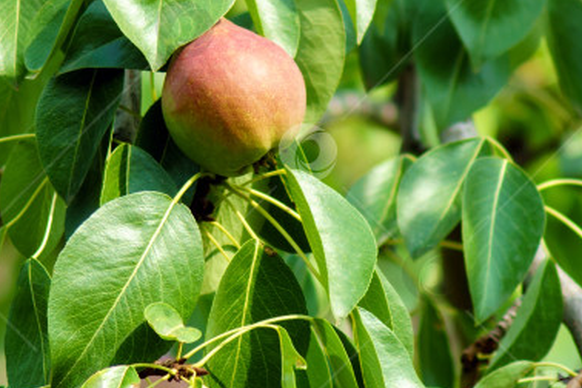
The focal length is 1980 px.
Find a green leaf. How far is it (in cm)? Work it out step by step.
Pixel: (120, 279)
Endpoints: (53, 374), (179, 205)
Apparent span = sqrt((179 - 53)^2 + (374 - 205)^2) = 211 px
Physical span ≈ 9.0 cm
Depth = focal length * physical span / apparent span = 1980 * 9.0 / 211 = 84.5 cm
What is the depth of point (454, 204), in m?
1.086
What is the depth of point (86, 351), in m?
0.834
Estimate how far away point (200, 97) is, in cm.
87.5
